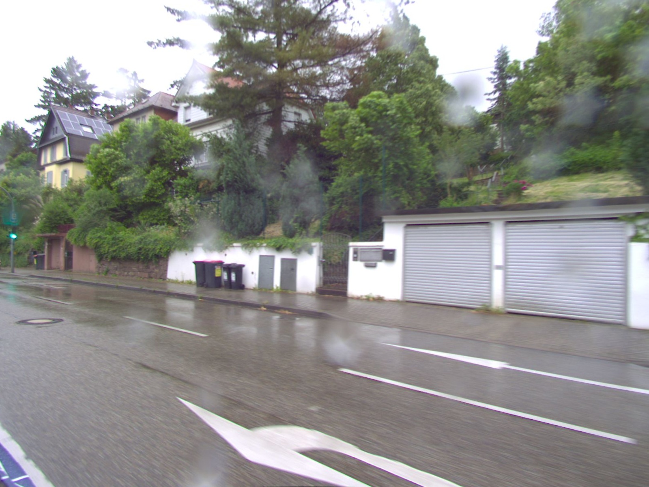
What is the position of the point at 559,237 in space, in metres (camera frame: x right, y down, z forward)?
(5.22, -0.13, 9.24)

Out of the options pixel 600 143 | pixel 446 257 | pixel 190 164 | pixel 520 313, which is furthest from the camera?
pixel 190 164

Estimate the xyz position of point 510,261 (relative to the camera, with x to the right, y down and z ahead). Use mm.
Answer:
(4437, 422, 9855)

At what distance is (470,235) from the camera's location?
1043cm

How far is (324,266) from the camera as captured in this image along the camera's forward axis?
45.6 ft

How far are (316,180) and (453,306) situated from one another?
6457 mm

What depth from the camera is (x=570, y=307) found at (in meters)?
9.07

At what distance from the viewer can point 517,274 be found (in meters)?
9.75

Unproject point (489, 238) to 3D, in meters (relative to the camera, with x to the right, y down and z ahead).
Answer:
(4.07, -0.13, 10.17)

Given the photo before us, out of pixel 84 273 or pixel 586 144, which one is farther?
pixel 84 273

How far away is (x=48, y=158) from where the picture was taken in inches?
1931

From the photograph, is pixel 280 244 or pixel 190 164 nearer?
pixel 280 244

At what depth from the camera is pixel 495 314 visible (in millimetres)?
9909

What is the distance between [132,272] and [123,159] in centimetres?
805

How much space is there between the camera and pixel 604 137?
890 inches

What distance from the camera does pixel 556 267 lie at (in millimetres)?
9289

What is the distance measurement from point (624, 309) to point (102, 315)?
2231 cm

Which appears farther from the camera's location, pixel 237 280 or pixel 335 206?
pixel 335 206

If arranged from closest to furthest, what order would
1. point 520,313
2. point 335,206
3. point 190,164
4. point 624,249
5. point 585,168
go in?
point 624,249
point 520,313
point 335,206
point 585,168
point 190,164

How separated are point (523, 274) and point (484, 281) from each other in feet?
2.96

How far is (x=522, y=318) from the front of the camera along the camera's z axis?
9.56 metres

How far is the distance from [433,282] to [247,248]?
286 inches

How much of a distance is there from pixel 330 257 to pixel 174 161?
57.2ft
